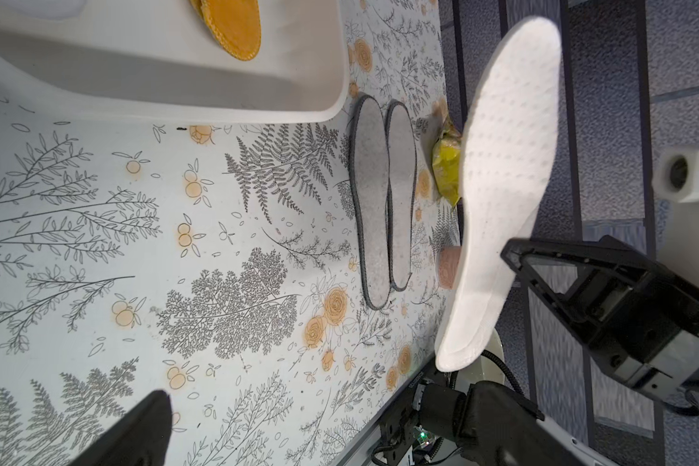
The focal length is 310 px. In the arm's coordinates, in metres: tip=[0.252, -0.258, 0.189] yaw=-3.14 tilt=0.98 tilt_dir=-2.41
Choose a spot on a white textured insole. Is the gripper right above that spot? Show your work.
White textured insole: pixel (502, 178)
Where the gripper would land: (131, 328)
Gap right in the image ~ 0.136 m
Gap up in the image ~ 0.087 m
Image right, in the arm's axes = (cos(yaw), sin(yaw)) = (cos(-3.14), sin(-3.14)) = (-1.000, -0.002)
Image up, in the arm's axes = (-sin(yaw), cos(yaw)) = (0.002, -1.000)
Move = gap right * image right + gap up * image up = 0.136 * (-1.000, -0.002) + 0.087 * (0.002, -1.000) = (-0.136, -0.087) m
Target = tip + move = (0.252, -0.258) + (-0.136, -0.087) = (0.116, -0.345) m
Length of the move = sqrt((-0.136)**2 + (-0.087)**2) = 0.161 m
Lined up (within 0.02 m)? 0.161 >= 0.02, so no
